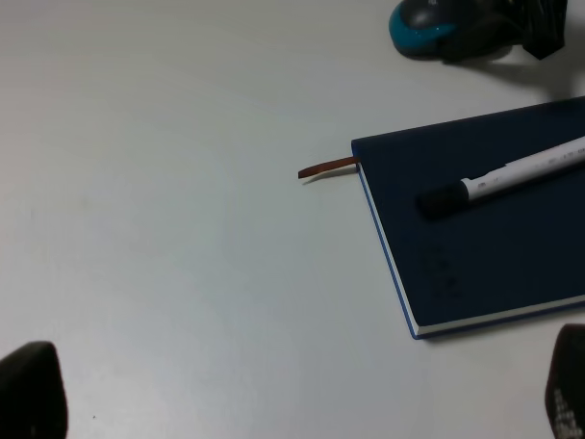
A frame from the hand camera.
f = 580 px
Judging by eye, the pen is 39.2 centimetres from the camera.
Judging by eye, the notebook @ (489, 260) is 37.0 centimetres from the camera.
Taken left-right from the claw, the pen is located 15.6 centimetres right.
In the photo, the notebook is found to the right of the gripper.
